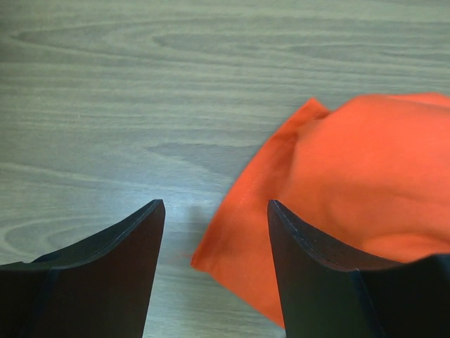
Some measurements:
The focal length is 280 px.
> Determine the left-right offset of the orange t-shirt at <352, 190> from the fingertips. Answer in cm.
8.3 cm right.
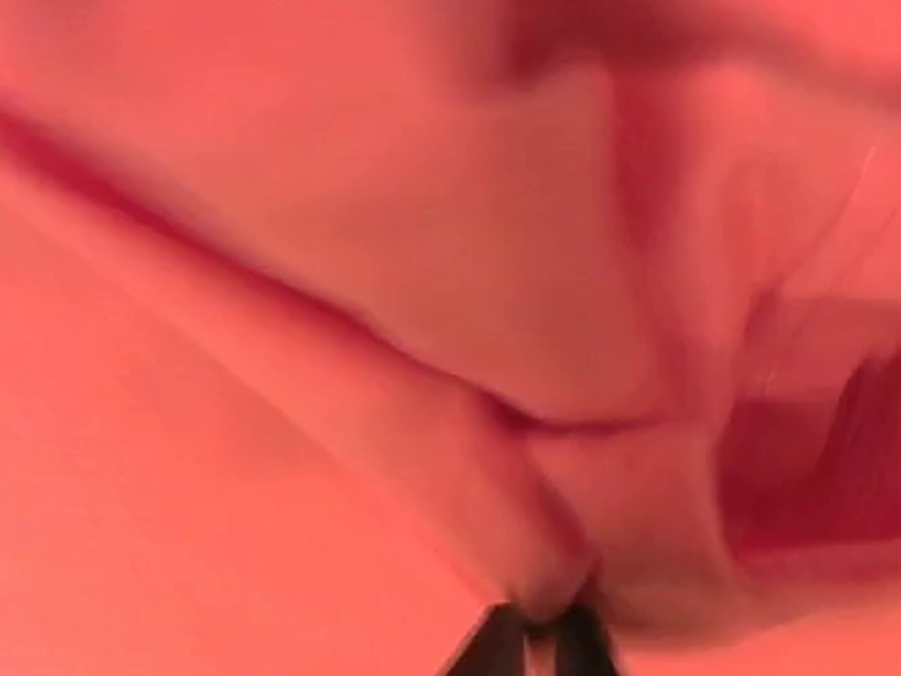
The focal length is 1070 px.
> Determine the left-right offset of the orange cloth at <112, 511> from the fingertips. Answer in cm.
7.3 cm left.
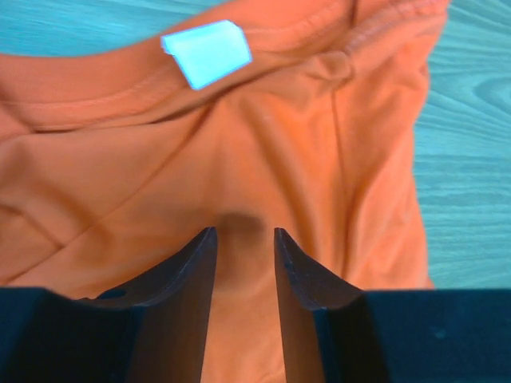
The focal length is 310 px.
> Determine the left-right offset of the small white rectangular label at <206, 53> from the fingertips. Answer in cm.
1.4 cm left.
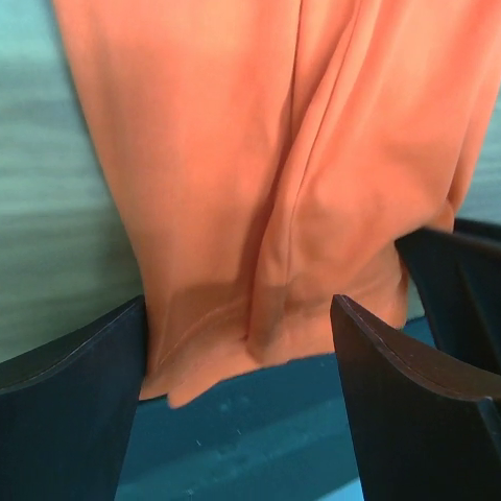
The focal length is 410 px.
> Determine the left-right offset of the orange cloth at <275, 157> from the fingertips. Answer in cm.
1.3 cm right.
